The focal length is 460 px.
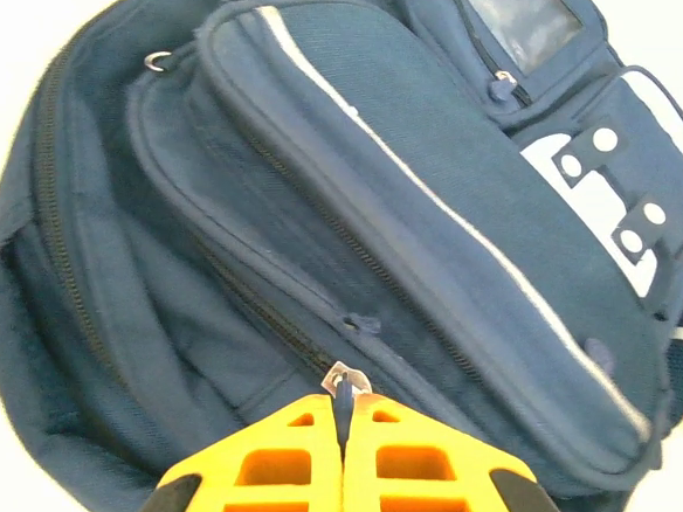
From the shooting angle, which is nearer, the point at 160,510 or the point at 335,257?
the point at 160,510

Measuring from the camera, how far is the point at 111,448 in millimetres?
174

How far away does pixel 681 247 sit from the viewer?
29.2 centimetres

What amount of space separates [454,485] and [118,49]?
0.195m

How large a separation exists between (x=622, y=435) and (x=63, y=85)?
0.261m

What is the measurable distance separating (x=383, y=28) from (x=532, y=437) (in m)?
0.199

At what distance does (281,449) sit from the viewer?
72 mm

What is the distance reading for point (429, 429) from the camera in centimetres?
7.5

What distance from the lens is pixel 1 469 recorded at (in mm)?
173

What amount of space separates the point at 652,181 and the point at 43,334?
355 mm

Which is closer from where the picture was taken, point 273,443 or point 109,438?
point 273,443

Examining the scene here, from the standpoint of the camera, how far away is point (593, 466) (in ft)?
0.592

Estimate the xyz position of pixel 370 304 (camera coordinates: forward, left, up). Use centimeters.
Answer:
(17.3, -1.1, -1.8)

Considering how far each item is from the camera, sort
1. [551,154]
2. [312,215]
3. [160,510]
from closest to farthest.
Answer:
1. [160,510]
2. [312,215]
3. [551,154]

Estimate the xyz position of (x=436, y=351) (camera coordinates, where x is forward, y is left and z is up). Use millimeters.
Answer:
(173, -36, -36)

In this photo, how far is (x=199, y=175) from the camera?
6.76 inches

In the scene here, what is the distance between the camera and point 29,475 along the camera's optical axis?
177mm

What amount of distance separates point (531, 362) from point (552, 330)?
0.66 inches

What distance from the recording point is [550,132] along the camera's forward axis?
279mm

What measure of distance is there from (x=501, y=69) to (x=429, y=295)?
18.1 cm

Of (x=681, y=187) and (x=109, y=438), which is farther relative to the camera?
(x=681, y=187)

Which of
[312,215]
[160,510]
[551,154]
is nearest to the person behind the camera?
[160,510]

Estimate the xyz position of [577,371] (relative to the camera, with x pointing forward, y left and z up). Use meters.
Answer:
(0.182, -0.094, -0.046)
